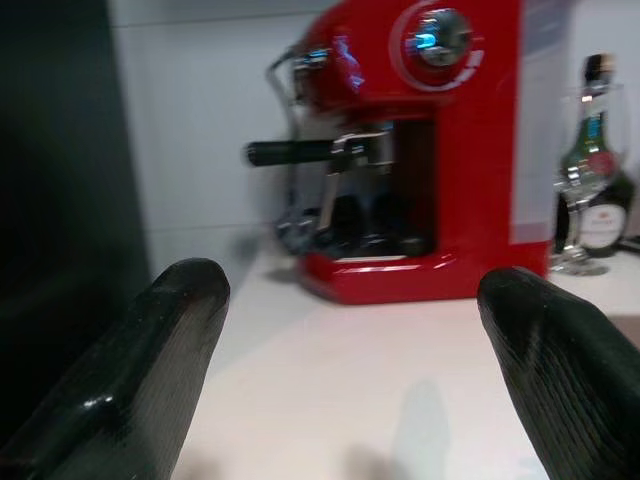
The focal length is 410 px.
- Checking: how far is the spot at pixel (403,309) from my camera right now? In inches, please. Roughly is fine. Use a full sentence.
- The range from the camera to the spot at pixel (403,309) is 15 inches.
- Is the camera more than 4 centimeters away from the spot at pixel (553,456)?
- Yes.
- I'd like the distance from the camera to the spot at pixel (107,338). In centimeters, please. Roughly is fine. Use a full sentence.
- Relative to the camera, the spot at pixel (107,338) sits at a depth of 7 centimeters.
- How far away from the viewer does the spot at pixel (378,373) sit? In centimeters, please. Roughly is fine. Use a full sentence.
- The distance from the camera to the spot at pixel (378,373) is 27 centimeters.
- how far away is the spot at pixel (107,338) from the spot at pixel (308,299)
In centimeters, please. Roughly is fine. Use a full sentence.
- The actual distance between the spot at pixel (308,299) and the spot at pixel (107,338) is close to 35 centimeters.
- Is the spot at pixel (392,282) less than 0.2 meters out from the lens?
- No.
